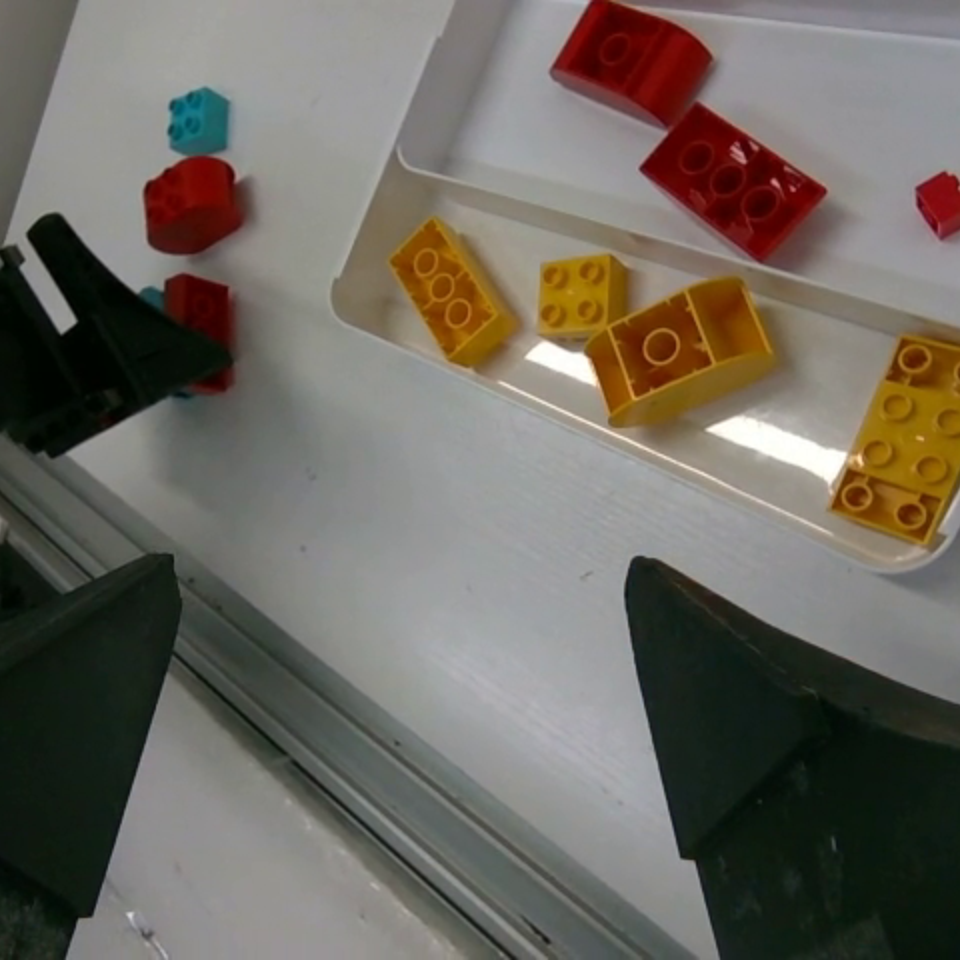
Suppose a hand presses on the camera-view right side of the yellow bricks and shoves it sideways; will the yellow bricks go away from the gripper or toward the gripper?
Toward the gripper
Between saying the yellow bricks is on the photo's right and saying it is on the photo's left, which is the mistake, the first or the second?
The second
